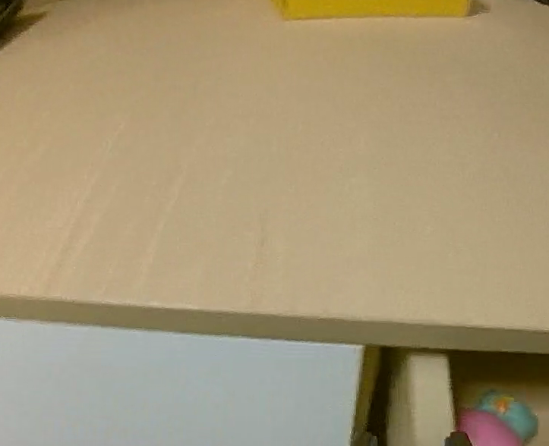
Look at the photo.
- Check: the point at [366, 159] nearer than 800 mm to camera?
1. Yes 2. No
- 1.
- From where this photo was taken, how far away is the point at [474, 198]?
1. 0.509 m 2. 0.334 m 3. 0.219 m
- 2.
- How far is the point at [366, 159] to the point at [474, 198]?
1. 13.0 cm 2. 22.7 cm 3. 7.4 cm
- 3.
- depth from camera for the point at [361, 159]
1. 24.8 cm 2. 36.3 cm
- 2.
